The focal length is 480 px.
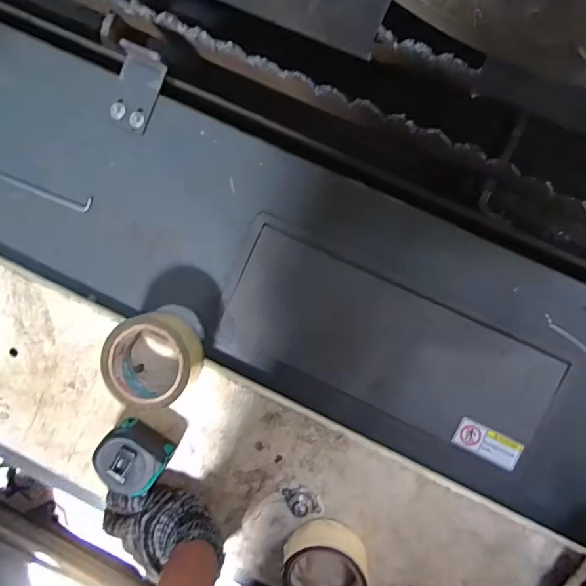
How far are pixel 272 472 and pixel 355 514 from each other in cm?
10.4

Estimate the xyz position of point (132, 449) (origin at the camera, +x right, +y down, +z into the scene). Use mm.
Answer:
(-175, 170, 519)

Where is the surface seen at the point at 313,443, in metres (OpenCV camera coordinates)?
(0.023, 0.169, 0.539)

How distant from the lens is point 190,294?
56.6 centimetres

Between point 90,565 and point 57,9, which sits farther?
point 90,565

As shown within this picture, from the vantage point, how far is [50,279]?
57.4 cm

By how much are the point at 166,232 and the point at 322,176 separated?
195mm

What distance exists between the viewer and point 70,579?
4.789 ft

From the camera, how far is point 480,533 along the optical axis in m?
0.52

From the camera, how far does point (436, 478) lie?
1.724 feet

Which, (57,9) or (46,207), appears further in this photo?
(57,9)

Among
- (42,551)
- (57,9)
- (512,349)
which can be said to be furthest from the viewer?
(42,551)

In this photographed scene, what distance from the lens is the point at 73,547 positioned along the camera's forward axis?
1490 millimetres

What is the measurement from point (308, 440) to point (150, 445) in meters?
0.17

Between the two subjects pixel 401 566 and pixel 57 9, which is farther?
pixel 57 9

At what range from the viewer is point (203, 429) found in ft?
1.81

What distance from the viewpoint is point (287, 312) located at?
0.55m

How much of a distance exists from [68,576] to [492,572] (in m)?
1.41

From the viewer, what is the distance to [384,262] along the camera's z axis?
53.4 cm

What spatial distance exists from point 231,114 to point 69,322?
0.31 m

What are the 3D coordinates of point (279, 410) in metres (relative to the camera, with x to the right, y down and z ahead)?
(-0.015, 0.132, 0.540)

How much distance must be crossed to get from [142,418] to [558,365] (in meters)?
0.47

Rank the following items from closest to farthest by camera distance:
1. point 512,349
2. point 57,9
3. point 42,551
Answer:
point 512,349
point 57,9
point 42,551
